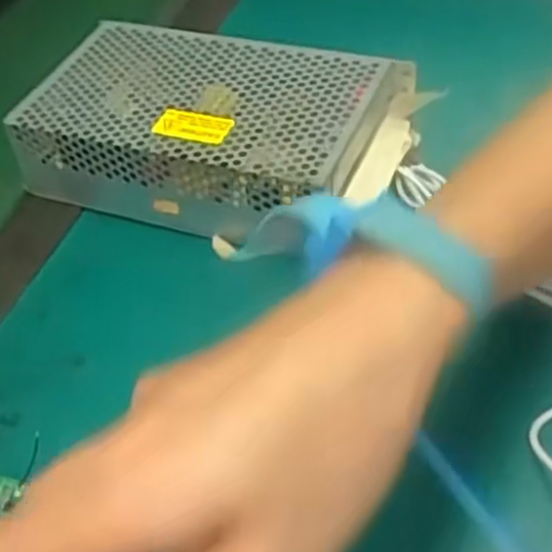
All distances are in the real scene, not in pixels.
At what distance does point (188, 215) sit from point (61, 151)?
76 millimetres

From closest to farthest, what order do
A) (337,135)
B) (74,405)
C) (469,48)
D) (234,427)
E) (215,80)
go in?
(234,427)
(74,405)
(337,135)
(215,80)
(469,48)

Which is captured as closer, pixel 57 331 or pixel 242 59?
pixel 57 331

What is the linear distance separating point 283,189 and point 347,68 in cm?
9.1

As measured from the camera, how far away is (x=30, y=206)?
0.44 m

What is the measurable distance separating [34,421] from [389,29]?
398 millimetres

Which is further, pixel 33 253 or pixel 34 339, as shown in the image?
pixel 33 253

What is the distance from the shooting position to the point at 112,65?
1.422 feet

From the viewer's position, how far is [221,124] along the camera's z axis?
1.278 feet

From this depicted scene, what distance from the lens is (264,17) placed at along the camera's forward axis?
0.61 meters

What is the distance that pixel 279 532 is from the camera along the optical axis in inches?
7.05

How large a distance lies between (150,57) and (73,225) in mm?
105

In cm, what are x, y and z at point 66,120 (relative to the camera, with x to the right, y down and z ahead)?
(-11.0, -8.2, 40.3)

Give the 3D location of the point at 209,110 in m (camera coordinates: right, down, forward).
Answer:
(-0.035, -0.086, 0.404)

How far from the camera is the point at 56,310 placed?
378 mm

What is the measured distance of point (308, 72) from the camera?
1.351ft

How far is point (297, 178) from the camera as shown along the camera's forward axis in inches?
14.21

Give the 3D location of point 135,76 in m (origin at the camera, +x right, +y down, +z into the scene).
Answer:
(-0.077, -0.109, 0.423)

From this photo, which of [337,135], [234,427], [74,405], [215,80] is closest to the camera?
[234,427]

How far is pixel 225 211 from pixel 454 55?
0.885ft

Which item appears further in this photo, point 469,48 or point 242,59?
point 469,48

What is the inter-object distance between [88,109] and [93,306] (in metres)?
0.11

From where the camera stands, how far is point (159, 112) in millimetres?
399
